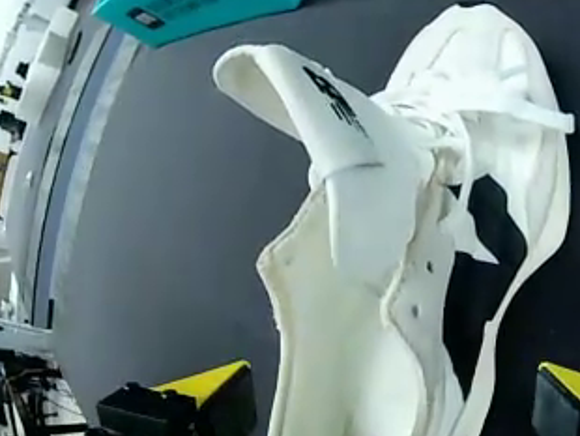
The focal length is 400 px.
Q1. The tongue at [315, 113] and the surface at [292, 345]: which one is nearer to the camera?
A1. The tongue at [315, 113].

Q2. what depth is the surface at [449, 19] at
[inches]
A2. About 7.2 inches.

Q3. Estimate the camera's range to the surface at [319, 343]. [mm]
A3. About 166 millimetres.

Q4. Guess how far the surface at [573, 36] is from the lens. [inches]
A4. About 7.2 inches.

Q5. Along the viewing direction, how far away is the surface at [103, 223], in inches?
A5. About 23.3 inches.

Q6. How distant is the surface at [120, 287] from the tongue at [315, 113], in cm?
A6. About 50.1 centimetres.

